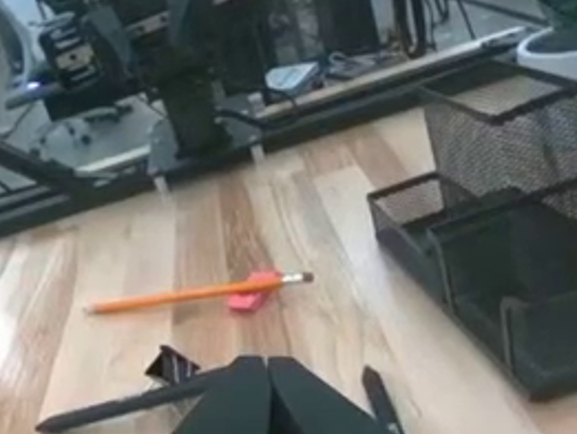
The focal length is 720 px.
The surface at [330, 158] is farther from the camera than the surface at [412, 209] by 19.4 cm.
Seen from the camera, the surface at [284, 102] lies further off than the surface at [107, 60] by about 24.7 cm.
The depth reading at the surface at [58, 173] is 75.9 cm.
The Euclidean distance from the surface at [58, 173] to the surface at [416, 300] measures 46.3 cm.
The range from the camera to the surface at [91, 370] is 46.4 cm.
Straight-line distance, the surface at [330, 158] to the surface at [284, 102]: 15.0 cm.
